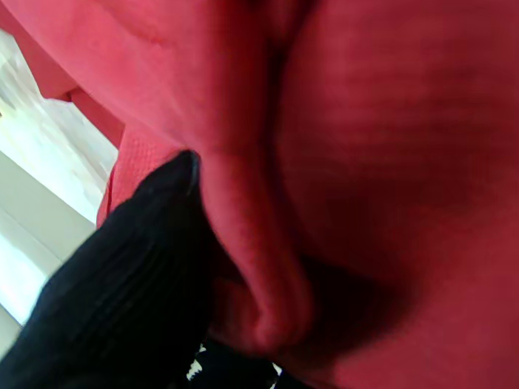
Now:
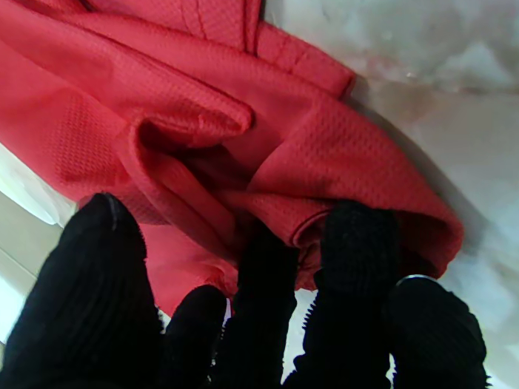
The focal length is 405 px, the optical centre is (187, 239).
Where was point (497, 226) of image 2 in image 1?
out of view
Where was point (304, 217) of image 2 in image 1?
moved
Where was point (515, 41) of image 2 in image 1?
out of view
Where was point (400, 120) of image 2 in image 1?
out of view
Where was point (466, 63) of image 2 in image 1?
out of view
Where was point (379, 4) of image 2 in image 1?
out of view
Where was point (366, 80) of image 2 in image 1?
out of view
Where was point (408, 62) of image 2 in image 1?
out of view
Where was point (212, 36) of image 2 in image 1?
out of view
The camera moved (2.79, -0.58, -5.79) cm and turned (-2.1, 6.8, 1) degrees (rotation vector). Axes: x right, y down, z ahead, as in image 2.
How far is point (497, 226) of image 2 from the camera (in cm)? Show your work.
Match in image 1: out of view, so can't triangulate
Estimated depth ≈ 9.7 cm
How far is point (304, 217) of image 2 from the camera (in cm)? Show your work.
Match in image 1: it moved, so can't triangulate
Estimated depth ≈ 11.6 cm
